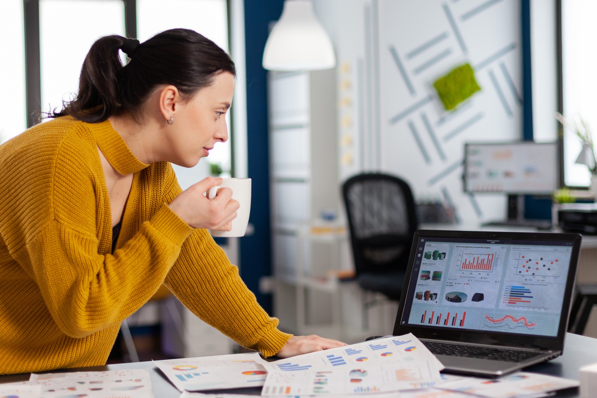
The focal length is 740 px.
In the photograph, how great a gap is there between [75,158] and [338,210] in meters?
3.79

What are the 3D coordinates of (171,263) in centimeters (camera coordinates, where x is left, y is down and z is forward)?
(21, 11, 122)

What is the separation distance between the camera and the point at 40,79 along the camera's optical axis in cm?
492

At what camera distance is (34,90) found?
16.1 ft

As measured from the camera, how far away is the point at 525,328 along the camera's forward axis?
4.17 feet

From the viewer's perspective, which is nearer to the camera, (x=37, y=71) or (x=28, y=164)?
(x=28, y=164)

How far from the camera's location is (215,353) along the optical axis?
4419mm

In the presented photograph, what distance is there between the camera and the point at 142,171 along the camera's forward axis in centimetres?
147

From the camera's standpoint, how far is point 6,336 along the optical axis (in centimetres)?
129

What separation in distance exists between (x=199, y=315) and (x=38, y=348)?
13.0 inches

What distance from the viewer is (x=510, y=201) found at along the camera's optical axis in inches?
172

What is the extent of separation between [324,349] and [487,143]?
10.7ft

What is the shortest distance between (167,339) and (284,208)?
1.20 m

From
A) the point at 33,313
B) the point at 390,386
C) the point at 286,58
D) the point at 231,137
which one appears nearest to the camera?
the point at 390,386

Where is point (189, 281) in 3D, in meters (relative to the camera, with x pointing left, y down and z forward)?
(0.21, 0.16, 1.45)

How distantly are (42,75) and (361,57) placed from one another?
2128 mm

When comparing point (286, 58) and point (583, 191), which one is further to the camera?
point (583, 191)

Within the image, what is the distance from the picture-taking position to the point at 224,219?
4.18 ft

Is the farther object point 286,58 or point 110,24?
point 110,24

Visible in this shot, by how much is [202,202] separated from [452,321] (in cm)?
50

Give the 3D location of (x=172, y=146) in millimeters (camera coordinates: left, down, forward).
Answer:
(232, -97, 1363)

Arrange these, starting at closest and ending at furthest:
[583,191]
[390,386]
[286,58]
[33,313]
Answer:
1. [390,386]
2. [33,313]
3. [286,58]
4. [583,191]

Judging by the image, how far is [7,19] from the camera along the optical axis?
486 cm
